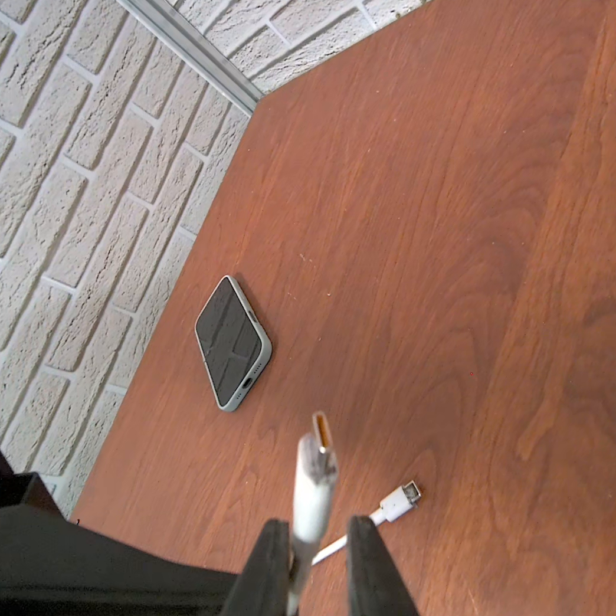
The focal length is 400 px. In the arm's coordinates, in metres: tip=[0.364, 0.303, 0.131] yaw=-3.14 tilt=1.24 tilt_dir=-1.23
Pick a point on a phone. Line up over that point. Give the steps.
Phone: at (232, 338)
Going straight down, the gripper lands at: (521, 579)
Error right in the picture ≈ -0.222 m
Error up in the picture ≈ 0.201 m
Picture right, in the arm's axes = (cos(yaw), sin(yaw)) = (cos(-3.14), sin(-3.14)) = (-1.000, -0.002)
Picture up, in the arm's axes = (-sin(yaw), cos(yaw)) = (0.002, -1.000)
Move = error right × picture right + error up × picture up = -0.222 × (-1.000, -0.002) + 0.201 × (0.002, -1.000) = (0.222, -0.201) m
New position = tip + move = (0.364, 0.303) + (0.222, -0.201) = (0.586, 0.102) m
Distance to move = √(0.222² + (-0.201)²) = 0.299 m
Already lined up (within 0.02 m)? 0.299 ≥ 0.02, so no
